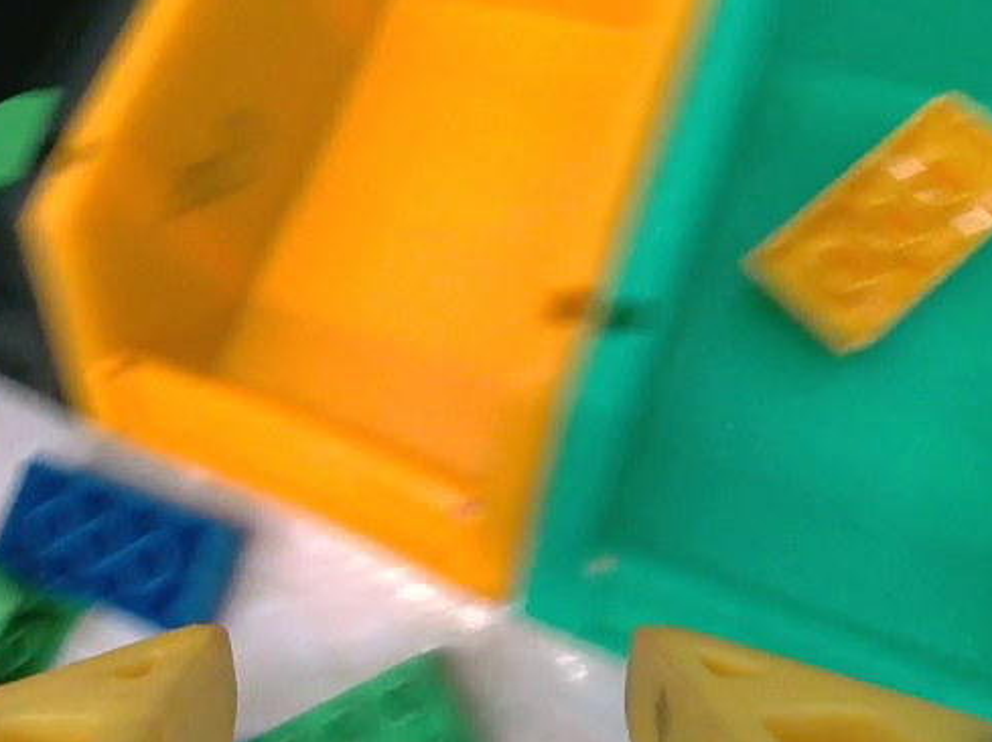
Would the yellow brick at pixel <905, 221> be on the left or right hand side of a person looking over the camera's shoulder?
right
Looking through the wrist camera, on which side of the gripper would you find the yellow brick at pixel <905, 221>: right or left?
right
